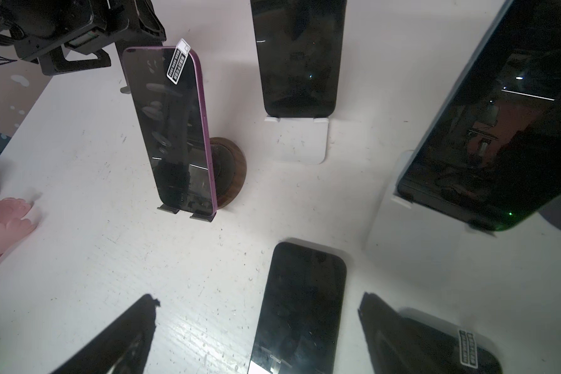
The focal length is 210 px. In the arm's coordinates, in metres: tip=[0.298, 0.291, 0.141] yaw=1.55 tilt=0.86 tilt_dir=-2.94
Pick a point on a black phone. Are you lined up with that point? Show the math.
Black phone: at (299, 27)
Spot straight below the gripper: (290, 287)
Offset right in the image: about 0.027 m
Offset up in the image: about 0.182 m
Image right, in the arm's axes = (cos(yaw), sin(yaw)) = (cos(1.55), sin(1.55)) = (0.021, 1.000)
Image up, in the arm's axes = (-sin(yaw), cos(yaw)) = (-1.000, 0.021)
Move = offset right * image right + offset up * image up = 0.027 * (0.021, 1.000) + 0.182 * (-1.000, 0.021) = (-0.181, 0.031) m
Target = tip + move = (0.298, 0.291) + (-0.181, 0.031) = (0.117, 0.322) m
Distance to move = sqrt((-0.181)^2 + 0.031^2) = 0.184 m
Lined up (within 0.02 m)? 0.184 >= 0.02, so no
